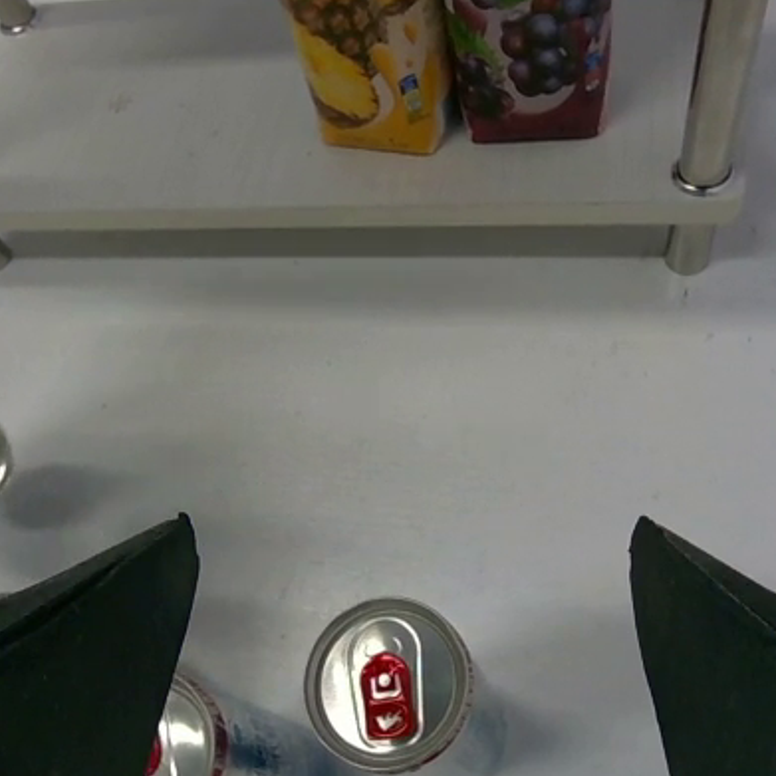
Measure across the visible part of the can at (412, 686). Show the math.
Actual size ≈ 4.8 cm
Edges: (384, 772), (437, 614)
Apparent size = √((437 − 384)² + (772 − 614)²) = 167 px
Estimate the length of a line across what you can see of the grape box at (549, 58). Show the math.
Actual size ≈ 7.4 cm
Edges: (455, 58), (608, 58)
Apparent size = 608 − 455 = 153 px
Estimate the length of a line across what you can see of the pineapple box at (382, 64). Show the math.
Actual size ≈ 7.2 cm
Edges: (302, 64), (447, 64)
Apparent size = 447 − 302 = 145 px
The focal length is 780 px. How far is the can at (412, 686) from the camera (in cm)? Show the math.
Depth = focal length × actual size / apparent size = 780 × 4.8 / 167 = 22.4 cm
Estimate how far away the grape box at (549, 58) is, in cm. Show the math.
Depth = focal length × actual size / apparent size = 780 × 7.4 / 153 = 37.7 cm
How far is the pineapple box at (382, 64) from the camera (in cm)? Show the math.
Depth = focal length × actual size / apparent size = 780 × 7.2 / 145 = 38.7 cm
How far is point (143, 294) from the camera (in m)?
0.50
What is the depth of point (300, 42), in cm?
37.9
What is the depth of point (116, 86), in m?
0.50
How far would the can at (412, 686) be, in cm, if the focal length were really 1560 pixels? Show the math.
Depth = focal length × actual size / apparent size = 1560 × 4.8 / 167 = 44.8 cm
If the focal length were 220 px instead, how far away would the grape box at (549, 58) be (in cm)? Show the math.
Depth = focal length × actual size / apparent size = 220 × 7.4 / 153 = 10.6 cm
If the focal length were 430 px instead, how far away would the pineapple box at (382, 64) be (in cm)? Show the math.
Depth = focal length × actual size / apparent size = 430 × 7.2 / 145 = 21.4 cm
